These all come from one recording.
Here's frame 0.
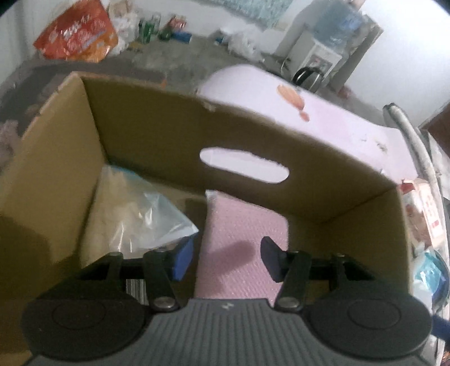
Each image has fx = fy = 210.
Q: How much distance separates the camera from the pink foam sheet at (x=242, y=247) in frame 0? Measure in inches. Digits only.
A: 6.5
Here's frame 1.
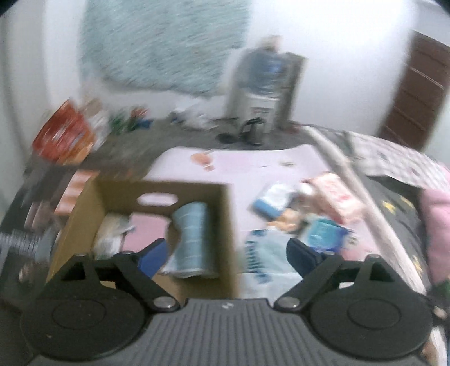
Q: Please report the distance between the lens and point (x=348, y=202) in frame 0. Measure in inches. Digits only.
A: 7.8
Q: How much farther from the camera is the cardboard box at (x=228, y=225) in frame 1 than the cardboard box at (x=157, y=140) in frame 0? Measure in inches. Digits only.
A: 7.8
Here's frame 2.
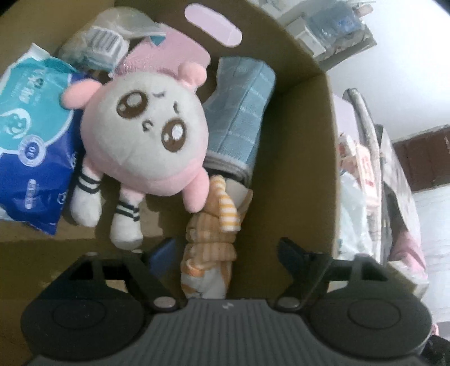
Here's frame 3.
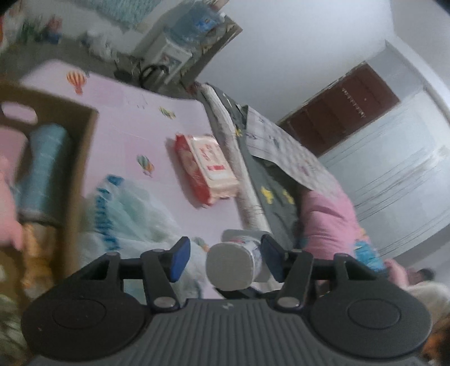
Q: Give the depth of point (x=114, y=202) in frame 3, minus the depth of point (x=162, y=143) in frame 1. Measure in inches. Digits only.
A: -50.8
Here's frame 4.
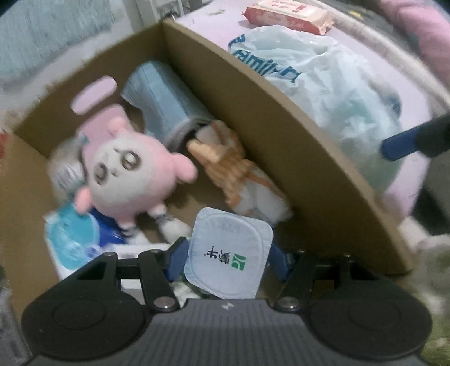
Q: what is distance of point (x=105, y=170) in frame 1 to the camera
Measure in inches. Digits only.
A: 48.1
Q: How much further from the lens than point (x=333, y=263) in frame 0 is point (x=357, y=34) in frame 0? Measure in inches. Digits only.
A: 35.2
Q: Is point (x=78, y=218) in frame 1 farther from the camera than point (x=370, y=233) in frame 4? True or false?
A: True
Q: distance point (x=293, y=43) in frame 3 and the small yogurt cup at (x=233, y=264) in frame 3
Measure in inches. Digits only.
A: 94.2
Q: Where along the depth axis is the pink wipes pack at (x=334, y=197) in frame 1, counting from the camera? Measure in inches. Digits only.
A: 21.2
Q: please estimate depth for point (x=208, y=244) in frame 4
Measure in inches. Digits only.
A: 5.6
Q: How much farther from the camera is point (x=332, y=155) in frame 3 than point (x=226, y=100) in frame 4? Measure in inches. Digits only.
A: 90.9
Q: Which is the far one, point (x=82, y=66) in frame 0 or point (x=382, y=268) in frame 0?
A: point (x=82, y=66) in frame 0
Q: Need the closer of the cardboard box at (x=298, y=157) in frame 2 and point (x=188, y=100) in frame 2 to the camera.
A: point (x=188, y=100) in frame 2
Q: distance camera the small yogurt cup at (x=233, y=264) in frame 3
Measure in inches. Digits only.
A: 5.3
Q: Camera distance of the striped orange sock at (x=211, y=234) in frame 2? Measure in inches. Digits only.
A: 6.3
